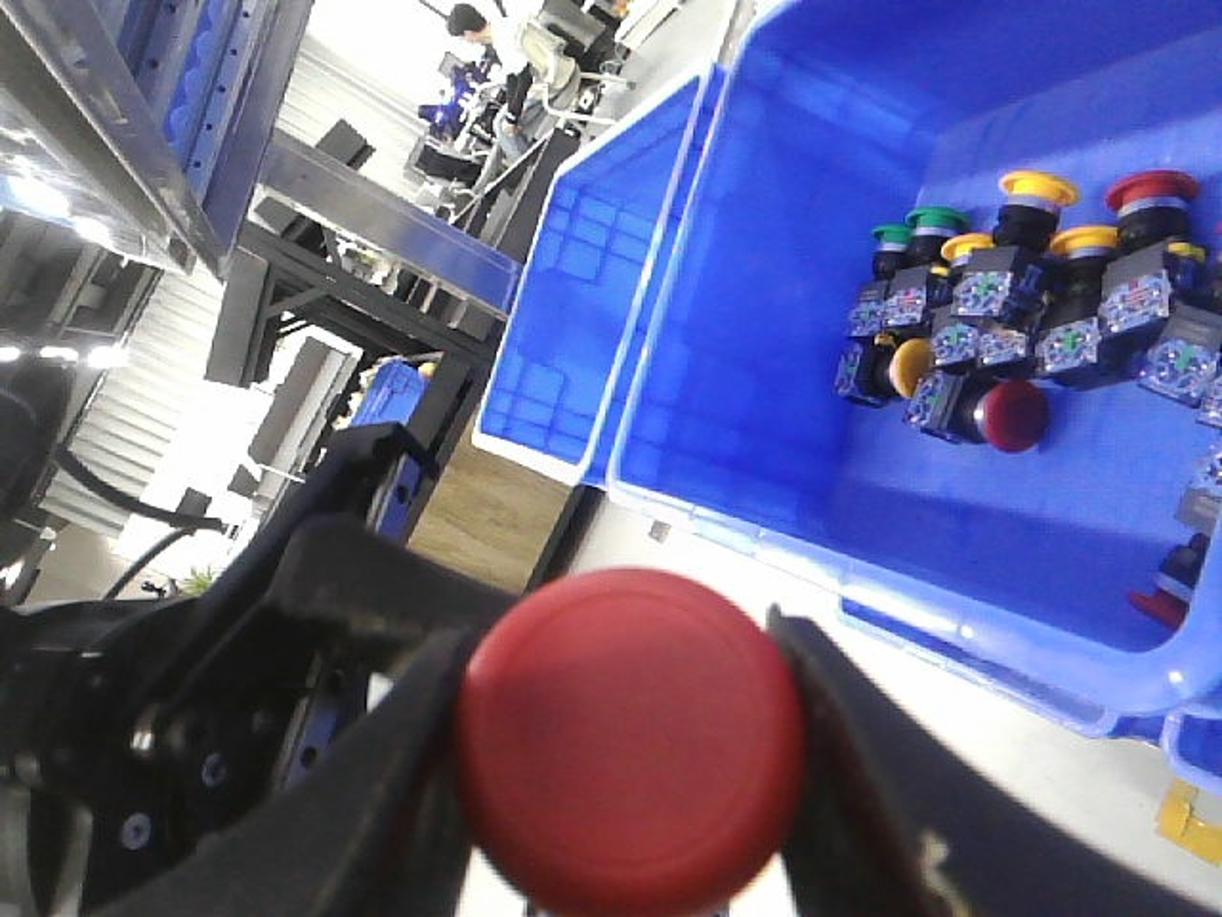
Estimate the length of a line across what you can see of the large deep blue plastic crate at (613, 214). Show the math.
True size ~ 31.6 cm
Edges: (536, 467), (640, 115)
Size in the image = sqrt((640 - 536)**2 + (467 - 115)**2) = 367 px
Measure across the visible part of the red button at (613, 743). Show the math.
True size ~ 3.4 cm
Edges: (457, 743), (802, 743)
Size in the image = 802 - 457 = 345 px
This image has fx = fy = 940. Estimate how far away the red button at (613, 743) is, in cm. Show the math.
Depth = focal length * true size / size in the image = 940 * 3.4 / 345 = 9.3 cm
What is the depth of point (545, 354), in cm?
104.2
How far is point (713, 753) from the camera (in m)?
0.096
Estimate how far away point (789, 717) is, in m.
0.095
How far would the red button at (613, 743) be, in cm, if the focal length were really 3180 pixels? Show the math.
Depth = focal length * true size / size in the image = 3180 * 3.4 / 345 = 31.3 cm
